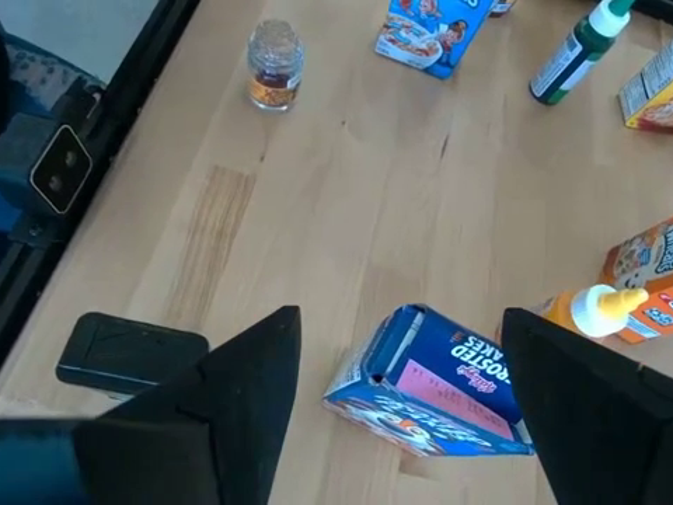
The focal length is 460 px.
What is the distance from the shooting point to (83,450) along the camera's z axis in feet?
0.119

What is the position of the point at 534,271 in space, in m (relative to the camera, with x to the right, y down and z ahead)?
(0.158, 0.015, 0.352)

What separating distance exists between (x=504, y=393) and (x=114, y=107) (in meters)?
0.320

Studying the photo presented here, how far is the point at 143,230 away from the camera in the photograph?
1.018 ft

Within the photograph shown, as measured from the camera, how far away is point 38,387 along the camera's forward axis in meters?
0.266

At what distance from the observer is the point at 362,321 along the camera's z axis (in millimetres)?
313

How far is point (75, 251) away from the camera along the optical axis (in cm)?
29.8

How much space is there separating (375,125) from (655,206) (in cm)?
27.2

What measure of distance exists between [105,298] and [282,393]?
24.0 centimetres

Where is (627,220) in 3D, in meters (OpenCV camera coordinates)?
(0.260, -0.028, 0.389)

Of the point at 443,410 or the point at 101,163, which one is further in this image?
the point at 101,163

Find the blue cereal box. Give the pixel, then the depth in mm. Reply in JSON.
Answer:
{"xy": [443, 379], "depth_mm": 183}

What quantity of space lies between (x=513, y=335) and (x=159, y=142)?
0.308 meters

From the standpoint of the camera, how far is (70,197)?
289 mm

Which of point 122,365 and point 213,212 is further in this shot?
point 213,212

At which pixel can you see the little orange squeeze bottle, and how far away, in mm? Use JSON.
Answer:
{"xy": [606, 305], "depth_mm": 235}

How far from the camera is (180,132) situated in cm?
34.3

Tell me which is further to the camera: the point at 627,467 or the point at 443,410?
the point at 443,410

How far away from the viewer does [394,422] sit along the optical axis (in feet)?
0.776
